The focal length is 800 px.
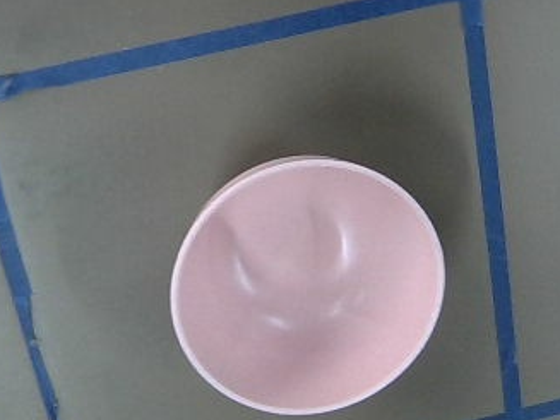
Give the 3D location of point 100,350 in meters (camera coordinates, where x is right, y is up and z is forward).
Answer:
(-0.089, -0.069, 0.396)

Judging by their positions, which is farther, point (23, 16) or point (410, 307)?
point (410, 307)

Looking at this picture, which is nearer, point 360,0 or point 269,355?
point 360,0

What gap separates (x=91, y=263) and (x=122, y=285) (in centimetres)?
1.9

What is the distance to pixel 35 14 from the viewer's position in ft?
1.11

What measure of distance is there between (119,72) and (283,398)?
0.16 meters

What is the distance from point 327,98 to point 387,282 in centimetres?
9.1

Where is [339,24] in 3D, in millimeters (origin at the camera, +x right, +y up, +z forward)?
(27, 85, 360)

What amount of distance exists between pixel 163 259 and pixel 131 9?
120mm

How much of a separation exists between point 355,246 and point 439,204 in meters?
0.05

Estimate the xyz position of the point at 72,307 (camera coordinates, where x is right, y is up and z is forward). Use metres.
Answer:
(-0.101, -0.047, 0.386)

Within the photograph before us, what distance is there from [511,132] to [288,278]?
13.0cm

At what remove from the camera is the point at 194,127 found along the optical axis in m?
0.37

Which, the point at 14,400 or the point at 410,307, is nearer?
the point at 410,307

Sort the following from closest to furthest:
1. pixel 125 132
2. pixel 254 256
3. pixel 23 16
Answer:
pixel 23 16 → pixel 125 132 → pixel 254 256

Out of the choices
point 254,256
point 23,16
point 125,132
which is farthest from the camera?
point 254,256

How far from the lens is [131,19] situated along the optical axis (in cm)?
34.6

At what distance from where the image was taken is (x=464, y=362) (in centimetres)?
42.8

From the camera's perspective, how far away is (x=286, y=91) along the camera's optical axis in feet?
1.20

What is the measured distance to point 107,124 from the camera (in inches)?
14.16

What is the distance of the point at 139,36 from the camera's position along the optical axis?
349 millimetres

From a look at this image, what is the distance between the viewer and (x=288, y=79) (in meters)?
0.36

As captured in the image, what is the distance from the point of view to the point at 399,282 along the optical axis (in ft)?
1.22
